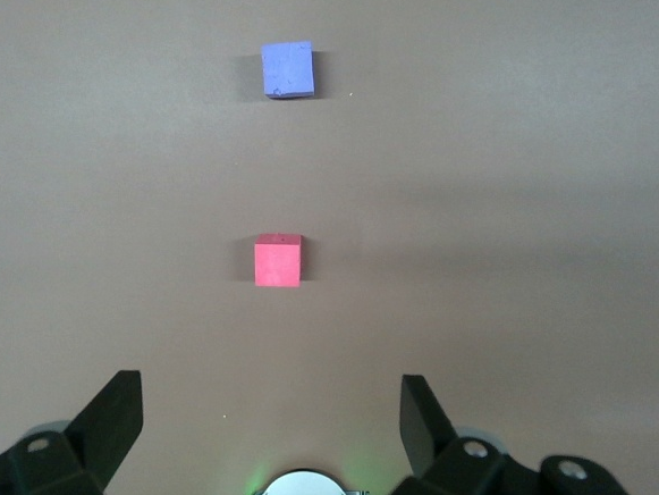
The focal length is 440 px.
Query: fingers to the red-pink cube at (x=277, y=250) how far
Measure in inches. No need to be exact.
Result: I'd put it at 17 inches.
